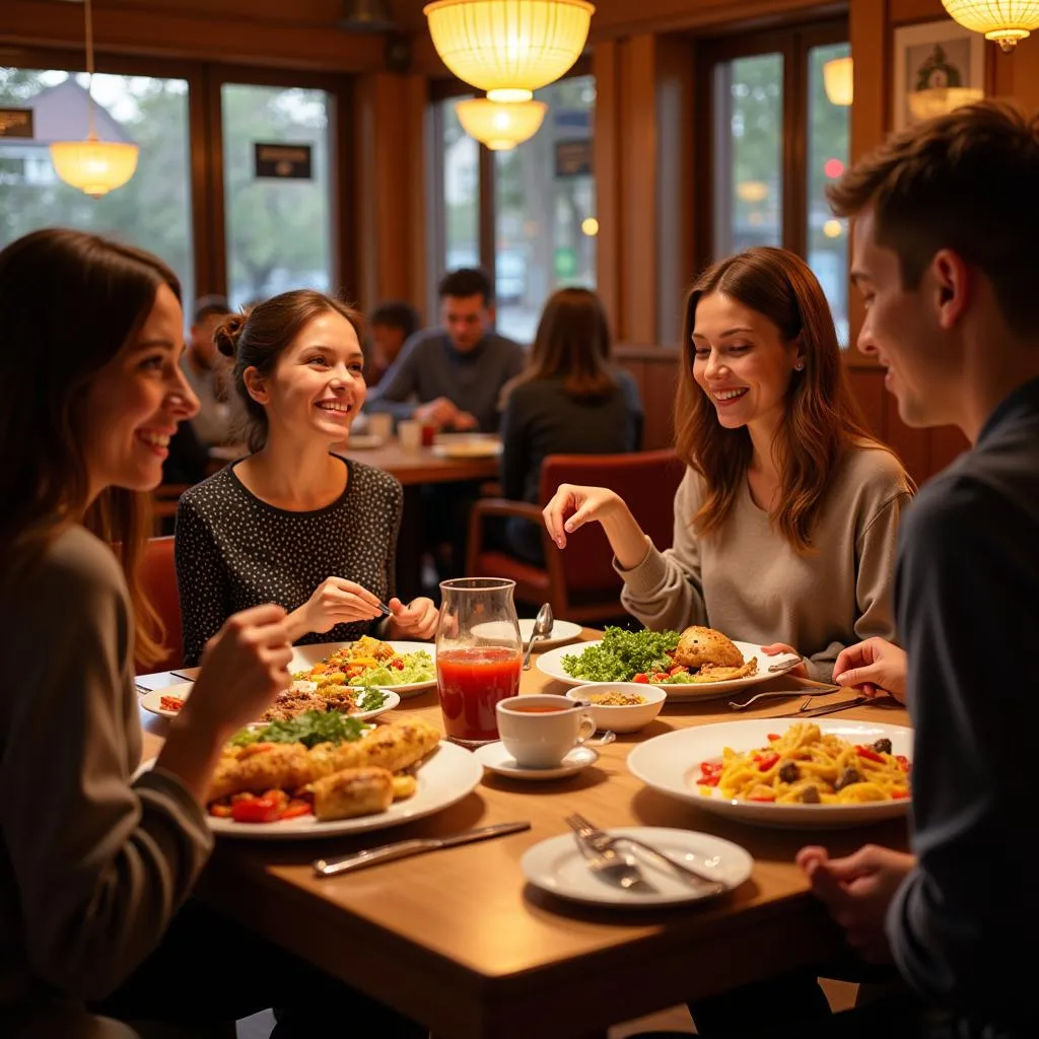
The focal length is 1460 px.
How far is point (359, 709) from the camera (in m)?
2.061
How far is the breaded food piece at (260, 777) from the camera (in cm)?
163.3
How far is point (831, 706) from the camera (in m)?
2.064
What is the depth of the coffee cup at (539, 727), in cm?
174.6
